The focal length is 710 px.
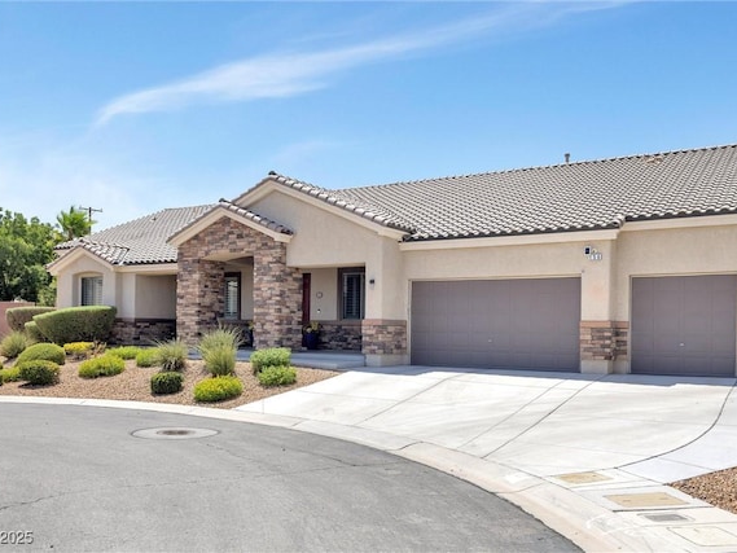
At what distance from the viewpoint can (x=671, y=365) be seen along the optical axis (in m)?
17.5

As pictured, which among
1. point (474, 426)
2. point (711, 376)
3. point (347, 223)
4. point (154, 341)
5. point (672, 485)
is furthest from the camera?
point (154, 341)

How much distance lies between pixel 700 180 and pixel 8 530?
19.0 metres

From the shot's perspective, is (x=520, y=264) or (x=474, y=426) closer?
(x=474, y=426)

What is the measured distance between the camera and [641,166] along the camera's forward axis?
2301 cm

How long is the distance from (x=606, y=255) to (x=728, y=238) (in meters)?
2.77

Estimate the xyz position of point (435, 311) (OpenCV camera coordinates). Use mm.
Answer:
(1963, 1019, 20672)

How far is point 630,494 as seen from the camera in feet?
27.6

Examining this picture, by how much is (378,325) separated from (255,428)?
23.9 feet

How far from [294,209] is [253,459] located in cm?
1317

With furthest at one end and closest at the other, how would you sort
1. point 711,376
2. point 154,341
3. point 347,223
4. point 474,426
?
point 154,341
point 347,223
point 711,376
point 474,426

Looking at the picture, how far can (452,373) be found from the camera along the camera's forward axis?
60.4ft

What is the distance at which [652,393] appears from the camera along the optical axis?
48.5ft

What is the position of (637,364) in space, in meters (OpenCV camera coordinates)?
(6.82, 2.23, 17.90)

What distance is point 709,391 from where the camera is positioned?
14.7 m

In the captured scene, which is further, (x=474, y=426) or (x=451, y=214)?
(x=451, y=214)

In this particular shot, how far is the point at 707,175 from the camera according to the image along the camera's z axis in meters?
20.3

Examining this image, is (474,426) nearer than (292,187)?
Yes

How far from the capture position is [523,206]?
21.3m

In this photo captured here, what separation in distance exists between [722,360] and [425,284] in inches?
318

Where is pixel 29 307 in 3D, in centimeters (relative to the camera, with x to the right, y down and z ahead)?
(-1411, 129, 2963)

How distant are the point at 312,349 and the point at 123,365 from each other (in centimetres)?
608

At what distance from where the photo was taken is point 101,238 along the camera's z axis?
32.9 metres
